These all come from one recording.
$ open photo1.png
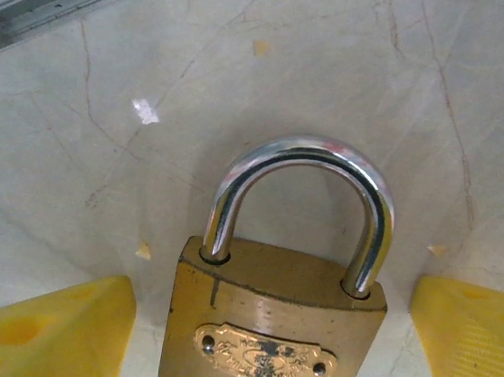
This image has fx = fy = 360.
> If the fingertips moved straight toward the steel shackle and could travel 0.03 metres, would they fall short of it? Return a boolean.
True
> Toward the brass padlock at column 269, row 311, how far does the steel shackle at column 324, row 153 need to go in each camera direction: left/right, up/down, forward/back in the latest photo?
0.011 metres left, 0.034 metres down, 0.006 metres forward
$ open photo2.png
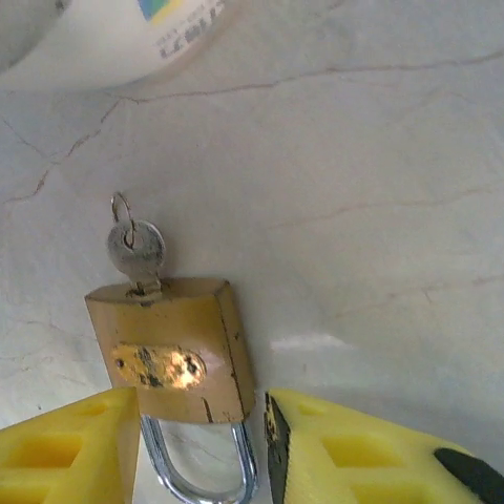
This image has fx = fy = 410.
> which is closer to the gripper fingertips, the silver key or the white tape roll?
The silver key
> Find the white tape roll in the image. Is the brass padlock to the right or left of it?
Right
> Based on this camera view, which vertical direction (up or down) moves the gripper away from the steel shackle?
Up
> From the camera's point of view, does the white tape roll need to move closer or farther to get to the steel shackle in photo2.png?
Farther
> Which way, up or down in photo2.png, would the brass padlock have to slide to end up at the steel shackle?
Down
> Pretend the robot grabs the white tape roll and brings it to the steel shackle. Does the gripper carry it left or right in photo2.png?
Right
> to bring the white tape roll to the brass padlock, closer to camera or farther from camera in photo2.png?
Farther
